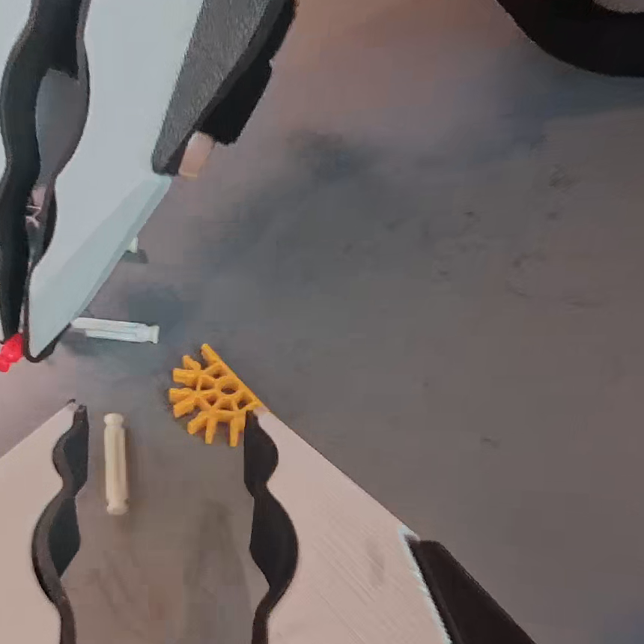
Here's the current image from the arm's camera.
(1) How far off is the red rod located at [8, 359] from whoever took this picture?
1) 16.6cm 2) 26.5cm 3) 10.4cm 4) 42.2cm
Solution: 1) 16.6cm
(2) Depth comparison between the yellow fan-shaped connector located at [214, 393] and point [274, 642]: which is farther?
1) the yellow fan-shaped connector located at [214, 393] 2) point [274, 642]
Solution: 1) the yellow fan-shaped connector located at [214, 393]
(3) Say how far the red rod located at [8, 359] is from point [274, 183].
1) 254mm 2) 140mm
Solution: 2) 140mm
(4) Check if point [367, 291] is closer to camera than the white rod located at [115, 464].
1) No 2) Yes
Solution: 1) No
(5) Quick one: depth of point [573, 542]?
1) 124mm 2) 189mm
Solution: 2) 189mm
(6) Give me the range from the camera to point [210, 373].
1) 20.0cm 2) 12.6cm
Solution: 1) 20.0cm
